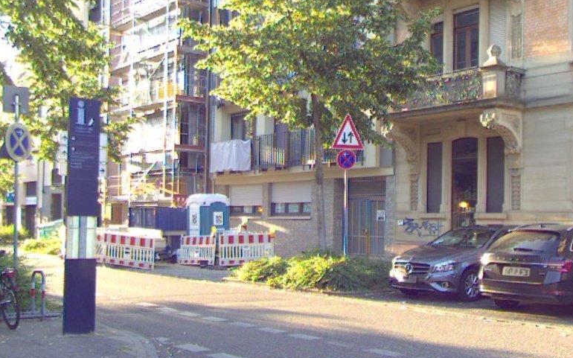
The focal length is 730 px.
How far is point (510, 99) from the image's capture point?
19.8m

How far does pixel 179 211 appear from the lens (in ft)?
88.2

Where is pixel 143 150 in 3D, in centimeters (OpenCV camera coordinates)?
(-660, -125, 3380)

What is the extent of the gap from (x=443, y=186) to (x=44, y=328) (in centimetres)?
1526

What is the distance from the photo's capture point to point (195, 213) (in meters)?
24.7

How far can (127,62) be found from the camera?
34.6 meters

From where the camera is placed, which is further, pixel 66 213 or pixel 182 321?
pixel 182 321

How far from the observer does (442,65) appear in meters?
22.2

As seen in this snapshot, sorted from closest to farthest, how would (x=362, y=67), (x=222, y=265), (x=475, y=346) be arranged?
(x=475, y=346), (x=362, y=67), (x=222, y=265)

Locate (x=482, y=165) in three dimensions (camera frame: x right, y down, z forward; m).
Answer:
(5.59, -0.36, 21.14)

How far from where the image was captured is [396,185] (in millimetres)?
23397

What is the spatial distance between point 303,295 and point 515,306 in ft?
12.6

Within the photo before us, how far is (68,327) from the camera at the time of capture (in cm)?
891

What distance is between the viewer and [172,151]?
3202cm

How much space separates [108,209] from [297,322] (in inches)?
1211

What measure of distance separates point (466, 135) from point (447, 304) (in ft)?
44.7

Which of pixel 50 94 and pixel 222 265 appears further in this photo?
pixel 50 94

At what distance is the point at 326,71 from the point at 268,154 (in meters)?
11.6

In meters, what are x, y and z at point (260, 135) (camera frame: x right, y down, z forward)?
(-1.06, -1.60, 28.54)

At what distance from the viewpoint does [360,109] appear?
61.3ft

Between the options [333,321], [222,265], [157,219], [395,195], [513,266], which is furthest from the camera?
[157,219]

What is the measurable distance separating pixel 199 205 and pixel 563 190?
1146cm
